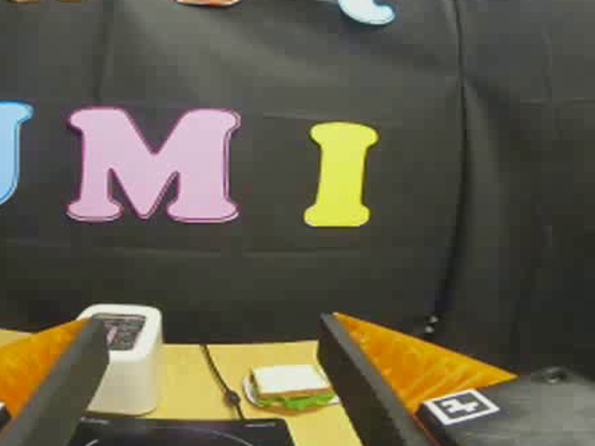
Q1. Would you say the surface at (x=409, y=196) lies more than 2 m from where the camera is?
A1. no

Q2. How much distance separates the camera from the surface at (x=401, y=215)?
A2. 1.006 m

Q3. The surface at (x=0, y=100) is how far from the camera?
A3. 0.676 m

